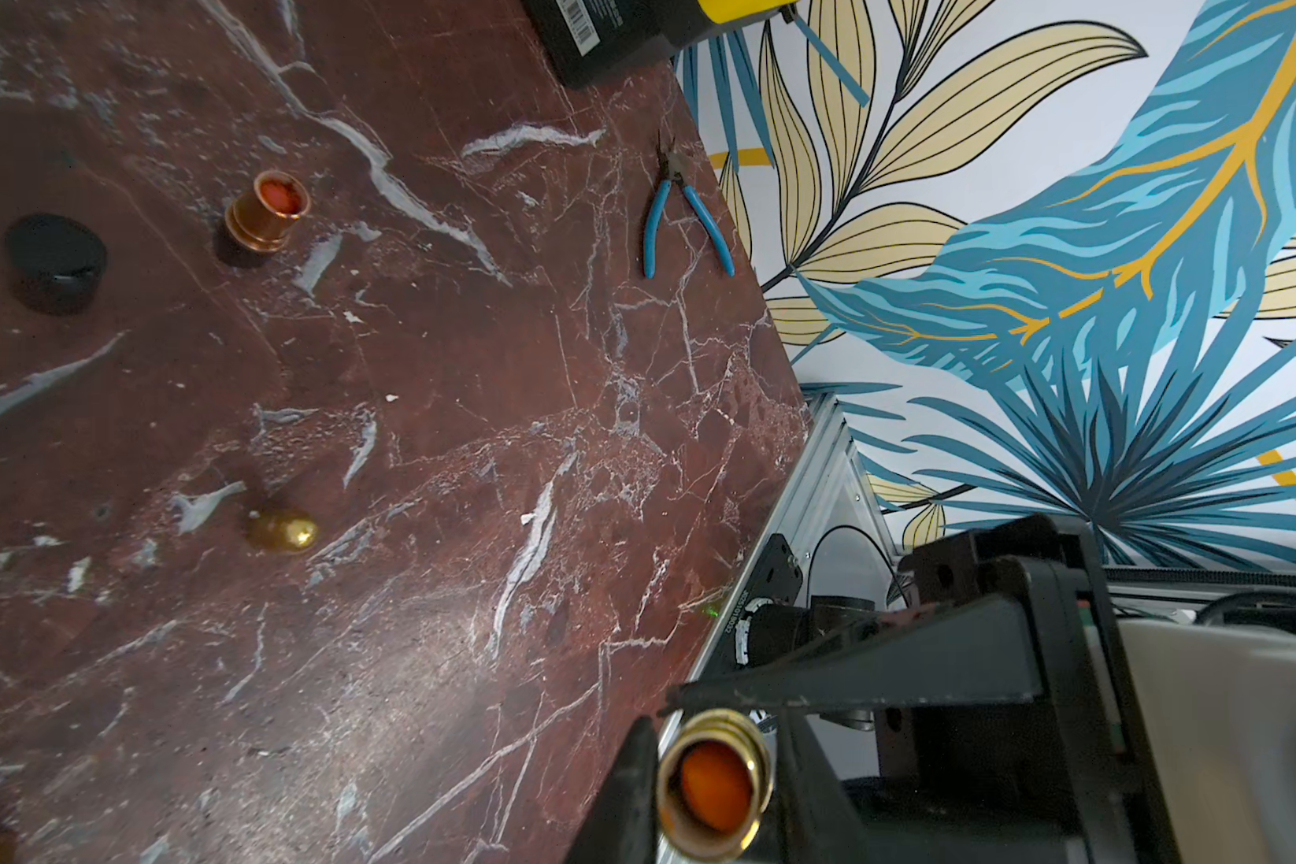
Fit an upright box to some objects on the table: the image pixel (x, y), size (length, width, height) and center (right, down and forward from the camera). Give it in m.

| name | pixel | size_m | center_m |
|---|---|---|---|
| black yellow bottle | [275, 529] | [0.016, 0.012, 0.039] | [-0.153, 0.038, 0.243] |

